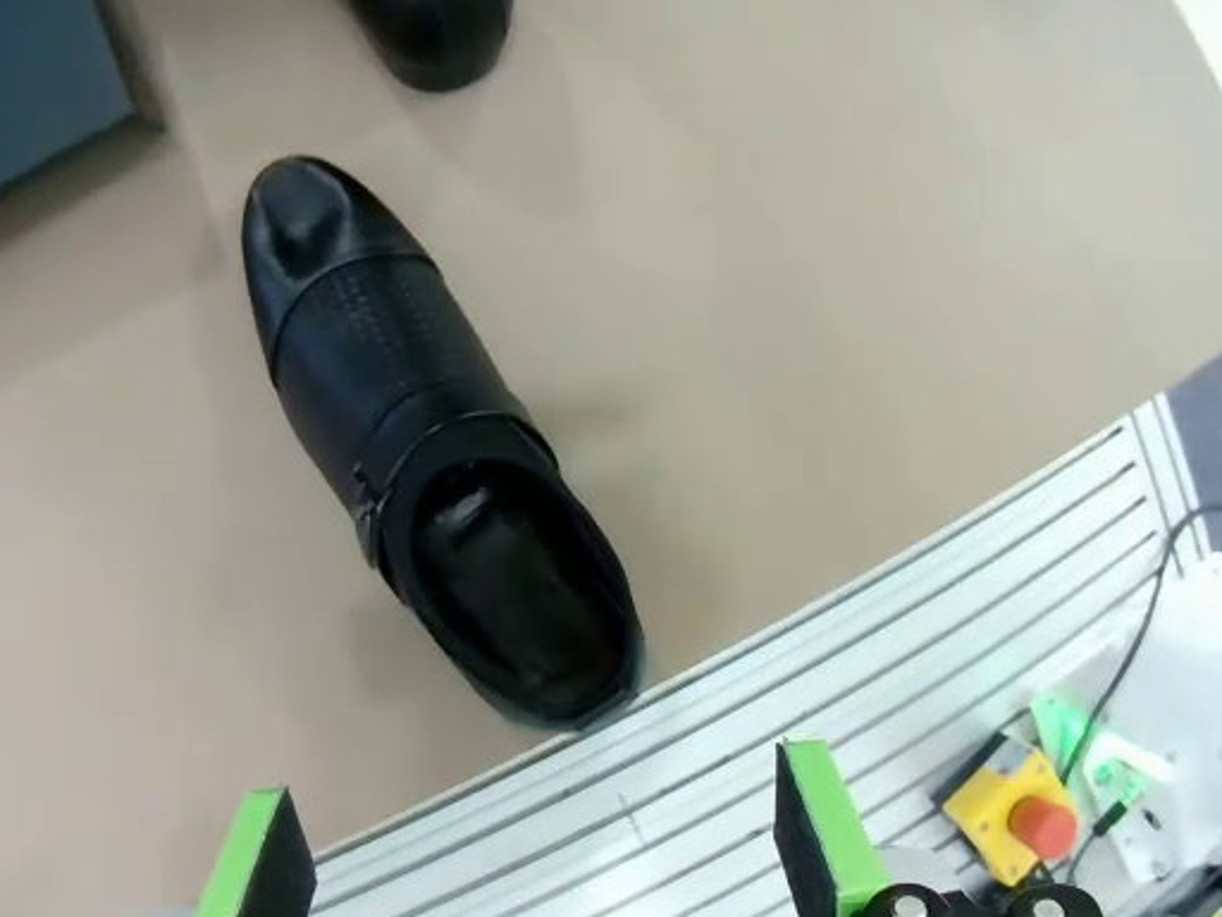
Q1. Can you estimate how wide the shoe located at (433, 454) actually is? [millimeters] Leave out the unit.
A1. 75

